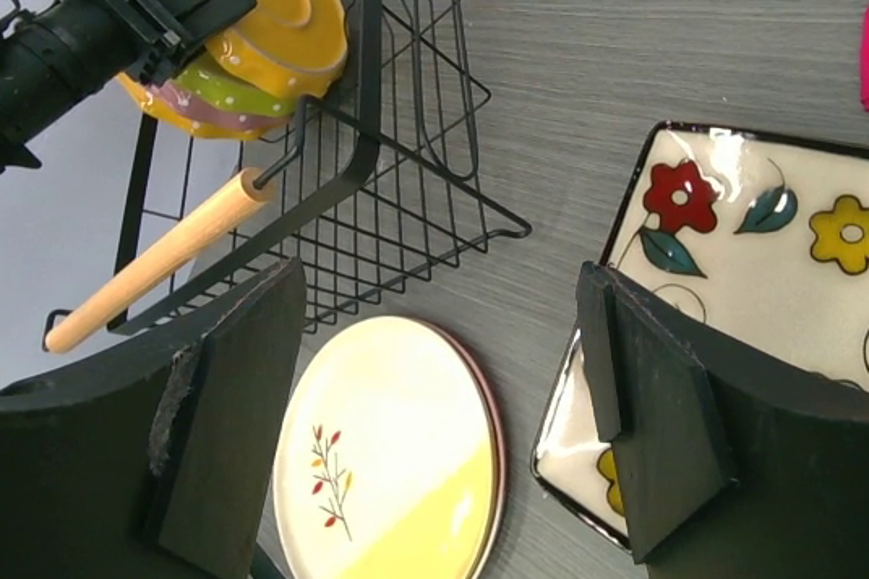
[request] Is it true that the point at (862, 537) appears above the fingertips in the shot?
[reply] Nope.
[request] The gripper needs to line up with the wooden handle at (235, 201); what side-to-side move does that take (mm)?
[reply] 94mm to the left, roughly.
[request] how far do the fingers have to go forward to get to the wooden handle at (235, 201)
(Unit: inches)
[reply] 3.9in ahead.
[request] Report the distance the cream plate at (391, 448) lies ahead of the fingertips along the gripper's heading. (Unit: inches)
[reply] 2.8in or so.
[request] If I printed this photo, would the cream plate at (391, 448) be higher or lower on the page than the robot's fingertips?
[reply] The cream plate at (391, 448) is lower in the photo.
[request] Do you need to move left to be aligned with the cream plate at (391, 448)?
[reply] Yep
